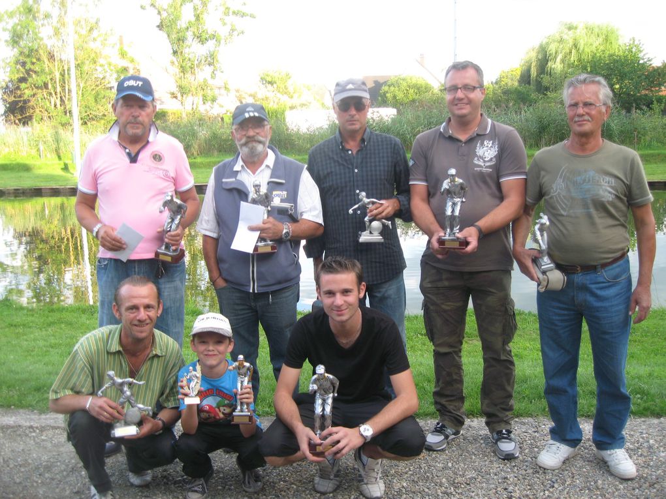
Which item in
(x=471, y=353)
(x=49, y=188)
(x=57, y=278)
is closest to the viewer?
(x=471, y=353)

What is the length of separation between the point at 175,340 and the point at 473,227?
2126 mm

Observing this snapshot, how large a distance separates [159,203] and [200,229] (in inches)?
14.1

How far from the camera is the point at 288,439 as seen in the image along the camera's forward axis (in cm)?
373

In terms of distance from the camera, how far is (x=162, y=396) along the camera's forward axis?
3.90 metres

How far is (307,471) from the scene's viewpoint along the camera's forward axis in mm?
4129

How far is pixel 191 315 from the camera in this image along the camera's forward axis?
866 centimetres

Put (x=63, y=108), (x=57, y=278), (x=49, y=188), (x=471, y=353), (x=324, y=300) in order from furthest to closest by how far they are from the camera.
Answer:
(x=63, y=108) → (x=49, y=188) → (x=57, y=278) → (x=471, y=353) → (x=324, y=300)

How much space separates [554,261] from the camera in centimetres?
400

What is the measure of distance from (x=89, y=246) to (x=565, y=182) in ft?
38.9

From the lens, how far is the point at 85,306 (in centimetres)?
927

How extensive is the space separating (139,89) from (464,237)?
2283 millimetres

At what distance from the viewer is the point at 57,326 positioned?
8.30m

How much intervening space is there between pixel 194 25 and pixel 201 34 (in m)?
0.67

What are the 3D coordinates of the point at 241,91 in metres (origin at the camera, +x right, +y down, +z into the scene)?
(-6.81, -11.73, 49.91)

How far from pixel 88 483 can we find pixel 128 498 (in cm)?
35

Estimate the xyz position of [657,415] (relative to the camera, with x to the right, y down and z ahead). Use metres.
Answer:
(2.38, 1.22, 4.93)

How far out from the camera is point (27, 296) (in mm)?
10125

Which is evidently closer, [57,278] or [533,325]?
[533,325]

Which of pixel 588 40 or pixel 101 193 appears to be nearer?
pixel 101 193

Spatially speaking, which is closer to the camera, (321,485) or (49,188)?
(321,485)

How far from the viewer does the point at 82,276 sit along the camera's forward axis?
37.4ft

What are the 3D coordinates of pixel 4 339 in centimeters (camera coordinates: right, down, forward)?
(-377, 104, 773)
